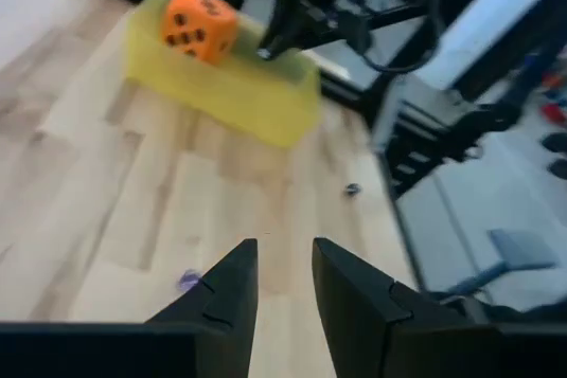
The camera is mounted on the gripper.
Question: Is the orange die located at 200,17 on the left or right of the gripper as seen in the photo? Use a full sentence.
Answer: In this image, the orange die located at 200,17 sits on the gripper's left.

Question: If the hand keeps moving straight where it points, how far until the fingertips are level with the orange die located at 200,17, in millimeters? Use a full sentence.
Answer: The approach-axis offset between the TCP and the orange die located at 200,17 is 395 mm.

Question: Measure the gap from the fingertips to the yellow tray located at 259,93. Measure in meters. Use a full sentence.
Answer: The separation between the fingertips and the yellow tray located at 259,93 measures 0.331 m.

